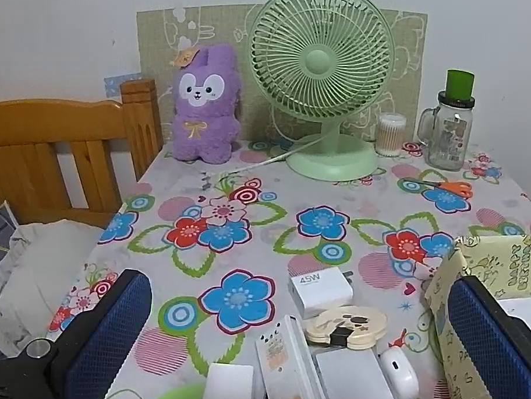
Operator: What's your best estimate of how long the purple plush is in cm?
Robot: 22.9
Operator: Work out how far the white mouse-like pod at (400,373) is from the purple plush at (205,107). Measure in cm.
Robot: 53.3
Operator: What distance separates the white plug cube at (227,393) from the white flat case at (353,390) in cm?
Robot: 10.1
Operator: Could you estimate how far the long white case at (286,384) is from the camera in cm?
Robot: 25.5
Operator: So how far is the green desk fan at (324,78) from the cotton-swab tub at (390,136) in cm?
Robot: 25.3
